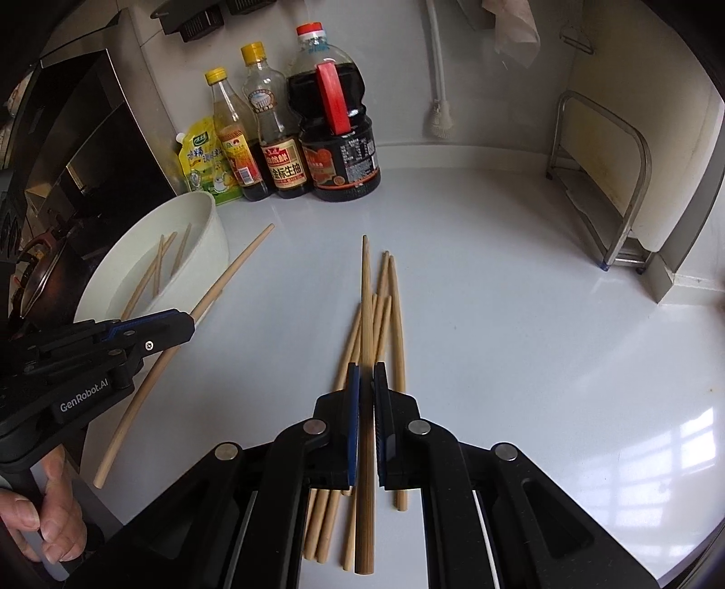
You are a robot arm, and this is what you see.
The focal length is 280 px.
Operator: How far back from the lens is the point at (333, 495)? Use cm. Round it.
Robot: approx. 16cm
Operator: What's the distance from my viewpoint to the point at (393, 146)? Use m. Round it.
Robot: approx. 0.39m
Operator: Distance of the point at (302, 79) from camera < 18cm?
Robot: no
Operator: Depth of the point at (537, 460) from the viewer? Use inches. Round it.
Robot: approx. 6in
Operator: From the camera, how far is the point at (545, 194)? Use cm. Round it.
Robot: approx. 33cm
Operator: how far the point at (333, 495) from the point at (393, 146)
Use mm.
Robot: approx. 453mm
